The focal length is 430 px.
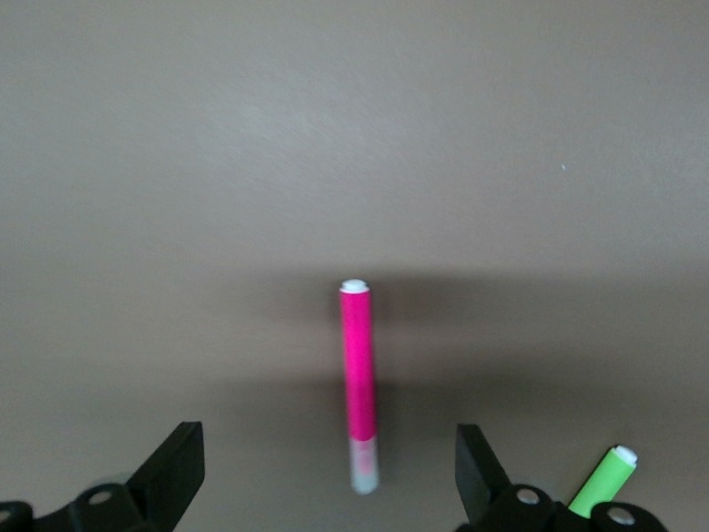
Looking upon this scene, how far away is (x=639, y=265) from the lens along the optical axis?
0.750 feet

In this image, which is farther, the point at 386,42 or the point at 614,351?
the point at 614,351

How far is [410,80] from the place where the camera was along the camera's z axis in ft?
0.720

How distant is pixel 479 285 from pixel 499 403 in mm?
72

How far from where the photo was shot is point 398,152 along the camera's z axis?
0.227 metres

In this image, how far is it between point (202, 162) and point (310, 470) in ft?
0.635

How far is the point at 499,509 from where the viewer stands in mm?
100

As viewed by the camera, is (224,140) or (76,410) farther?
(76,410)

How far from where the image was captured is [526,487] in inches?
4.19

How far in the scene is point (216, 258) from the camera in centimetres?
24.3

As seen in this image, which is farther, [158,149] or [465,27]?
[158,149]

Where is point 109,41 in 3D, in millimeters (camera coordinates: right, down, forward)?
(-132, -121, 225)

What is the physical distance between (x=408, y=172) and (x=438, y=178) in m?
0.016

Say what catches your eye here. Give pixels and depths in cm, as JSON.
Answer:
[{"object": "pink marker", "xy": [358, 377], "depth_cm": 23.7}]

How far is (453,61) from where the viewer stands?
217mm

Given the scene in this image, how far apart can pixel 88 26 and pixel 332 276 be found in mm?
185

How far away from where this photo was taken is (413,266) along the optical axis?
0.237m

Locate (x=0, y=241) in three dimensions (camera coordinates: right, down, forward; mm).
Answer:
(-207, -17, 247)
